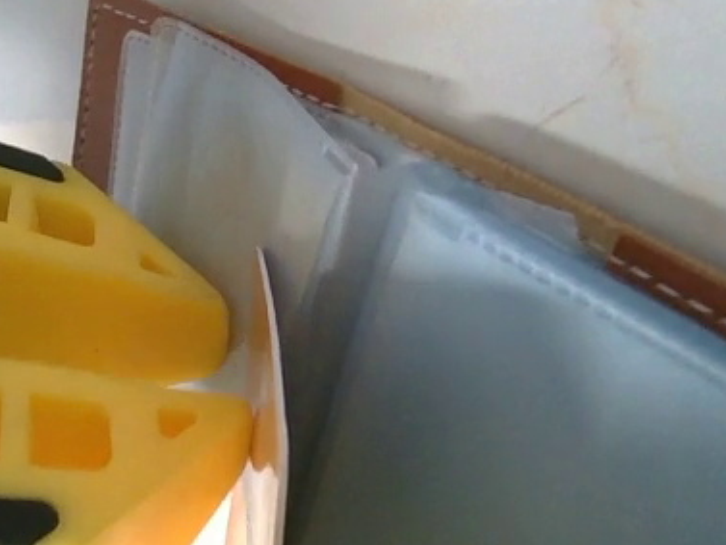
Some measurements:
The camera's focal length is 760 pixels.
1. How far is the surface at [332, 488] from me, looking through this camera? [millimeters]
about 103 millimeters
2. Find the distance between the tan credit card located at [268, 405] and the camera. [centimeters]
about 9.3 centimeters
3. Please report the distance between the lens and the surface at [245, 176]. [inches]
about 4.5 inches
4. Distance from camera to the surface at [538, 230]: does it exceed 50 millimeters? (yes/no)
yes
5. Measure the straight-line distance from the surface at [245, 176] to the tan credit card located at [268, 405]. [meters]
about 0.038 meters
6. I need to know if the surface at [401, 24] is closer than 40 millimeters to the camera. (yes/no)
no
